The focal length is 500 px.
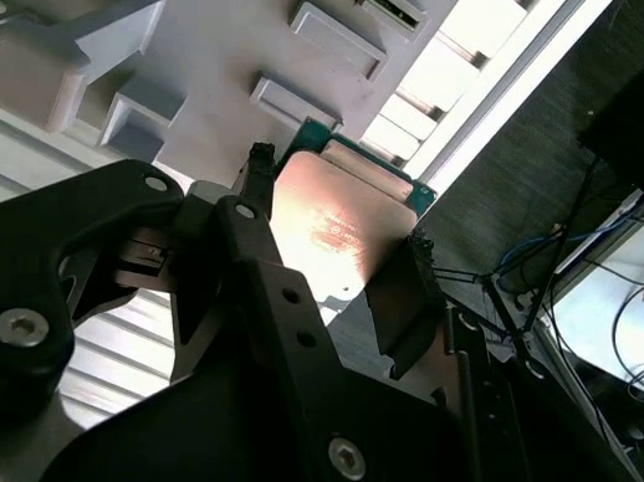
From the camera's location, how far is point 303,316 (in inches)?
3.25

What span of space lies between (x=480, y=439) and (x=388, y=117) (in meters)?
0.27

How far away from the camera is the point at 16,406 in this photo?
0.06 metres

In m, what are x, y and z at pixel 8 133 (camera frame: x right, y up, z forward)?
(-0.210, 0.072, 0.318)

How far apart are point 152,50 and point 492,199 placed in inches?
46.84

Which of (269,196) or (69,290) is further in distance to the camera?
(269,196)

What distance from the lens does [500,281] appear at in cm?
143.0

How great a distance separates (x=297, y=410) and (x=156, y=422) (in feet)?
0.06

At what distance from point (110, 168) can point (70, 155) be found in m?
0.27

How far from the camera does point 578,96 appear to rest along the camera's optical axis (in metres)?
1.19

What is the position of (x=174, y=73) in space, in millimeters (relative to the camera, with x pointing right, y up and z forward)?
(-90, 102, 297)

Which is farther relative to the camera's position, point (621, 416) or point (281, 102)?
point (621, 416)

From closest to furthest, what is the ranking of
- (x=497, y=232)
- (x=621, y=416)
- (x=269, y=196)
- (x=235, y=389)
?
1. (x=235, y=389)
2. (x=269, y=196)
3. (x=497, y=232)
4. (x=621, y=416)

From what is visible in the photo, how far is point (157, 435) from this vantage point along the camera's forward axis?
0.196 ft

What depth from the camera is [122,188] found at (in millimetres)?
96

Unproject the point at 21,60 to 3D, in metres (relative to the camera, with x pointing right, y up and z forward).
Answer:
(-0.099, 0.060, 0.157)

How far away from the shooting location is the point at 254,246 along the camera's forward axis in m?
0.10

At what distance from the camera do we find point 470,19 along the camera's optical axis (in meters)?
0.29

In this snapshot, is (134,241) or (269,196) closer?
(134,241)

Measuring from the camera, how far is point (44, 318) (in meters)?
0.06

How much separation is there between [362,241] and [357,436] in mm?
86

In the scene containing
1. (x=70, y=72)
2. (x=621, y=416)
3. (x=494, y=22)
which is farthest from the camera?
(x=621, y=416)

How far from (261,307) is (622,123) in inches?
50.83
